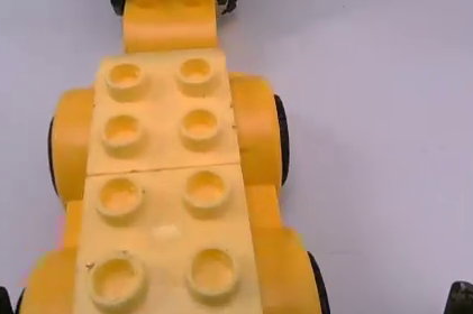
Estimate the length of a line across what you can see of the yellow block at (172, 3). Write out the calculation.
Real size ≈ 3.1 cm
Edge pixels: (125, 6), (215, 1)
Size in the image = √((215 - 125)² + (6 - 1)²) = 90 px
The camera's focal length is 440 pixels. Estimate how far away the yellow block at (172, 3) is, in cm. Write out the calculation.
Distance = focal length · real size / size in the image = 440 · 3.1 / 90 = 15.2 cm
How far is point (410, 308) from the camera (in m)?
0.110
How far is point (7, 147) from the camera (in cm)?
14.2
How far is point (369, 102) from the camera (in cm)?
15.2
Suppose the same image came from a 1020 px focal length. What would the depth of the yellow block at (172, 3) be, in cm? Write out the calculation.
Distance = focal length · real size / size in the image = 1020 · 3.1 / 90 = 35.1 cm
